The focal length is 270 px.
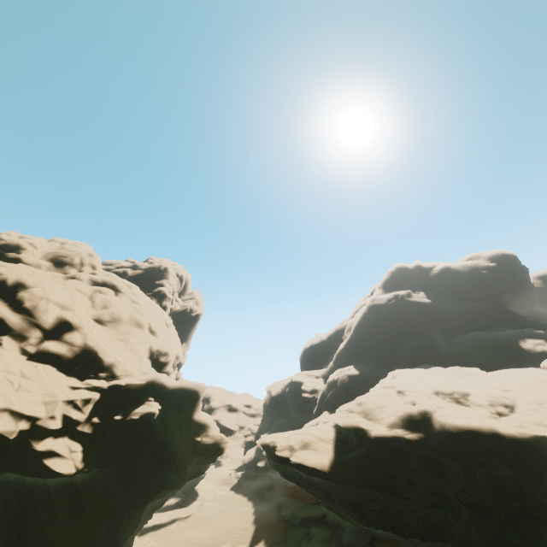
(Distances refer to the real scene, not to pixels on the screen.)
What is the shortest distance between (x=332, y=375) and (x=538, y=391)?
35.3 m

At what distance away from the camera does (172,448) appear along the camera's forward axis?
63.4 feet

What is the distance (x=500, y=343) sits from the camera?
4916 cm

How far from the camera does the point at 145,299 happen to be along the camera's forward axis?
3456 cm

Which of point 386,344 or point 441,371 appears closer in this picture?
point 441,371

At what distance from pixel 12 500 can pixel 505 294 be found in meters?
80.7

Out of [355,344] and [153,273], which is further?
[355,344]

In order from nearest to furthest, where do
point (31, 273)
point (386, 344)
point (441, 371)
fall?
point (31, 273) → point (441, 371) → point (386, 344)

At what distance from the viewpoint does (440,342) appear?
52656mm

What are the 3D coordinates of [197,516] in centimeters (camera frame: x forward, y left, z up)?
(4328, 1197, -3848)

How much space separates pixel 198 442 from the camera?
2034cm

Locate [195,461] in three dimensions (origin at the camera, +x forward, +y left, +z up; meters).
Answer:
(20.83, 5.96, -14.29)

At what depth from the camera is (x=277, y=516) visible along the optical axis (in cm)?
4138

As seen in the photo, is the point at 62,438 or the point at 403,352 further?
the point at 403,352

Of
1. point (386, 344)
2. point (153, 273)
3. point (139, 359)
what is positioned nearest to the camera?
point (139, 359)

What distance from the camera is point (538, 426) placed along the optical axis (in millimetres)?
21516

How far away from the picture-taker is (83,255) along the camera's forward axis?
38.0m

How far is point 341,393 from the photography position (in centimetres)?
5106

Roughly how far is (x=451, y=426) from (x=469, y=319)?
1780 inches

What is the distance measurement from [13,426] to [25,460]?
1941mm

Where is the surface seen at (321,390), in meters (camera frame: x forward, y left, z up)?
(60.62, -10.70, -25.86)

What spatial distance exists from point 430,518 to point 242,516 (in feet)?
103

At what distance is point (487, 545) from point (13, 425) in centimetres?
3323
